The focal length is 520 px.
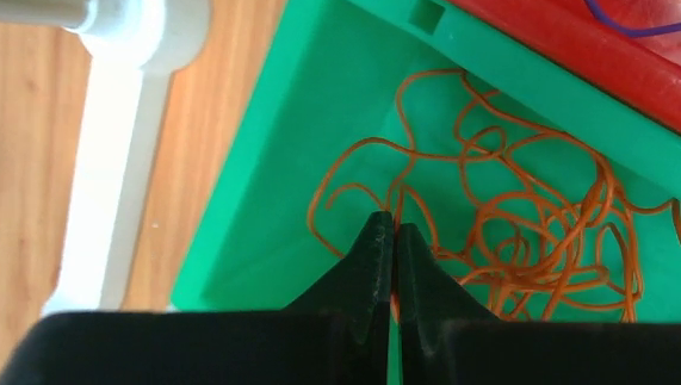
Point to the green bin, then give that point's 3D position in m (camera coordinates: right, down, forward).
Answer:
(278, 173), at (-0.018, -0.006, 0.154)

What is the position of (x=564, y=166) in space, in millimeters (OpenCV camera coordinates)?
(78, -9, 172)

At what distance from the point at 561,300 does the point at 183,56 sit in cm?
19.0

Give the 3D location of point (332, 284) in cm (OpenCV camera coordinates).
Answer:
(-0.1, 1.7, 9.6)

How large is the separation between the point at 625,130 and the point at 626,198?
0.08 metres

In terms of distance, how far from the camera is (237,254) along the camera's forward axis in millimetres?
163

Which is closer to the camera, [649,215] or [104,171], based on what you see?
[649,215]

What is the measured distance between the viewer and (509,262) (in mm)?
188

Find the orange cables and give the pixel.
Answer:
(528,221)

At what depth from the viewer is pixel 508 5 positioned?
0.327 ft

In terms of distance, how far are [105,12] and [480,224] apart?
0.554 ft

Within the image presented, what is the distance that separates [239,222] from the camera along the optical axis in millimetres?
153

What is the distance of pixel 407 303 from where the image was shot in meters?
0.09

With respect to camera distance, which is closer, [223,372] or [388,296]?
[223,372]

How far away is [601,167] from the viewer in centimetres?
16.2

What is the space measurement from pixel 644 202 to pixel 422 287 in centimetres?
11.1

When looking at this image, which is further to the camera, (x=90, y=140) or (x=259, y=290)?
(x=90, y=140)

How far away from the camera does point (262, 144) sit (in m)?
0.14

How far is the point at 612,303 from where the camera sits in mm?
173
